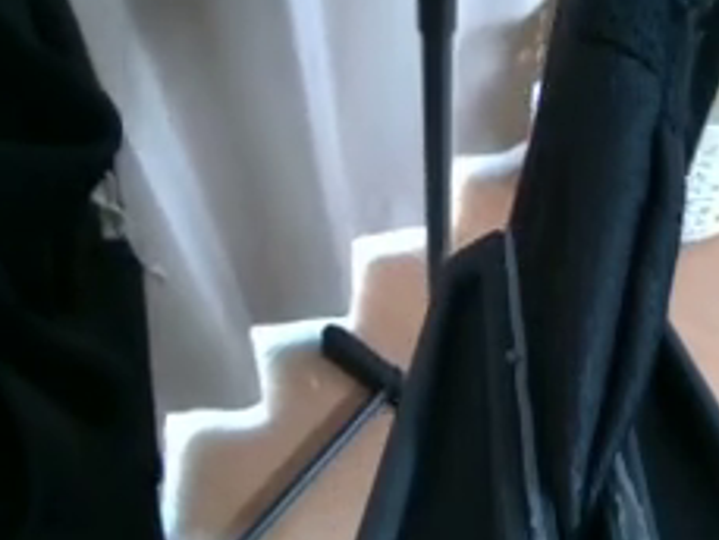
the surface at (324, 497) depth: 1.33 m
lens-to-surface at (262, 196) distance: 1.13 m
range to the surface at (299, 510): 1.32 m
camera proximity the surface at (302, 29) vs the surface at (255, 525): the surface at (302, 29)
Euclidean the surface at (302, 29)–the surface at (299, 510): 0.65 m
